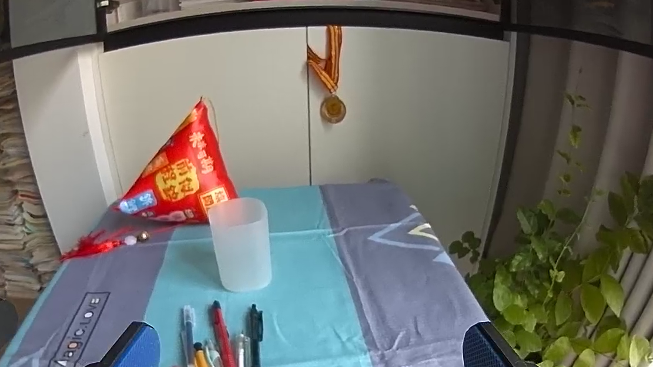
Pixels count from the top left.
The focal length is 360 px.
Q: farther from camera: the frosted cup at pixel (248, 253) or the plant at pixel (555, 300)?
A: the plant
